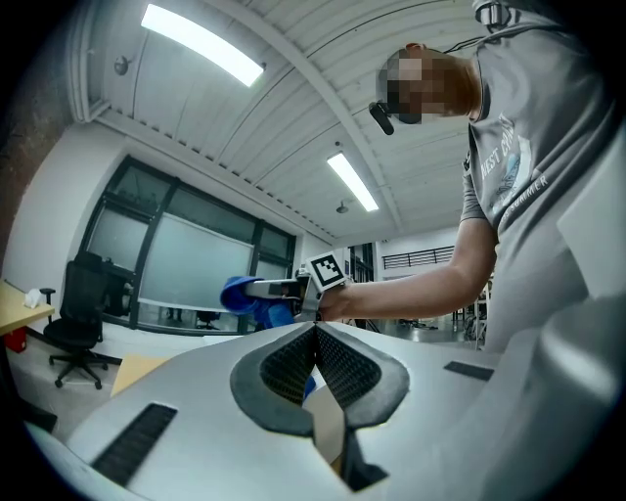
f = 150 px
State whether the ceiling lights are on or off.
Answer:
They are on.
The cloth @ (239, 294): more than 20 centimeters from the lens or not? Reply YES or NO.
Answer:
YES.
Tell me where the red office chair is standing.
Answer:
The office chair is black, not red, and it stands on the left in front of the windows.
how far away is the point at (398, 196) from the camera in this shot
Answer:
Its depth is about 238 centimeters.
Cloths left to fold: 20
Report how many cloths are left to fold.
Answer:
20 cloths
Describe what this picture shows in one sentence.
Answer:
A fisheye view past a gripper's dark textured fingers shows a person in a grey T-shirt reaching out with a tagged device beside something blue, in a room with large windows and ceiling lights.
